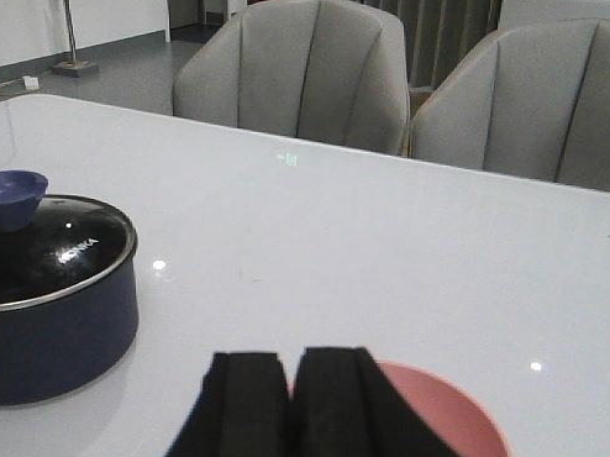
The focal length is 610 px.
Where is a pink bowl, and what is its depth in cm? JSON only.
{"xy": [451, 414], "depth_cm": 36.9}
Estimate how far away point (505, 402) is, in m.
0.45
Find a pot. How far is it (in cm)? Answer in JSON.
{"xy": [12, 284], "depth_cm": 40.1}
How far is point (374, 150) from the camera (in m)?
1.11
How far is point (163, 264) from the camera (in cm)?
60.9
